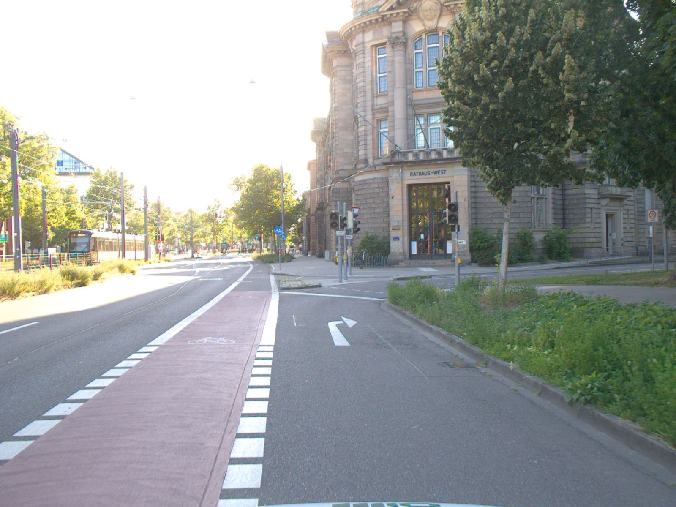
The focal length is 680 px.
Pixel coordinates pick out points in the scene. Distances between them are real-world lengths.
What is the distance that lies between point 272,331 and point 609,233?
4586 centimetres

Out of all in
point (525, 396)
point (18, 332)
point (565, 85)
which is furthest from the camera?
point (565, 85)

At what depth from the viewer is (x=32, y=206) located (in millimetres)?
69029

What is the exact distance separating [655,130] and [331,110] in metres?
43.6

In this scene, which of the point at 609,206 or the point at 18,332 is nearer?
the point at 18,332

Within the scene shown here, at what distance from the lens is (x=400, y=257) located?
155 ft

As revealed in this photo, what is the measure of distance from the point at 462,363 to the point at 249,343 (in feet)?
12.4

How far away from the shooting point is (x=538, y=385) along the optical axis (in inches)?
301

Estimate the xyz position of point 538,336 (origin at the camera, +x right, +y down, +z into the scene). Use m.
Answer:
(2.81, 1.11, 9.50)

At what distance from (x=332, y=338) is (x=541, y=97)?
24.8 ft

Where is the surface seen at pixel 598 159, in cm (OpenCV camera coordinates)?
(935, -324, 2436)

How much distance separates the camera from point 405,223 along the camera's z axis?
155ft

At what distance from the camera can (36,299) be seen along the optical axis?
72.5 feet

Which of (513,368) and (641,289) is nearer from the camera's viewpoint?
(513,368)

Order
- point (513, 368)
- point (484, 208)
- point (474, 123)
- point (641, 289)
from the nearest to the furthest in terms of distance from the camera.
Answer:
point (513, 368) → point (474, 123) → point (641, 289) → point (484, 208)

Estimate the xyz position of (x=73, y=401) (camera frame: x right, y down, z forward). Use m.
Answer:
(-2.75, 1.46, 7.15)

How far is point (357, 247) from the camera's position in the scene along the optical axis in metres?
48.6

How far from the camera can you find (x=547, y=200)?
4878 cm

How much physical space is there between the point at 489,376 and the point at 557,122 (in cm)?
804

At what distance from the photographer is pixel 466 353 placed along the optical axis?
10.6m

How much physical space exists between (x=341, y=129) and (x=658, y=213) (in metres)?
30.1

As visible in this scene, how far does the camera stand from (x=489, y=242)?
4507cm

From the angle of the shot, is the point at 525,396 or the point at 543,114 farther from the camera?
the point at 543,114
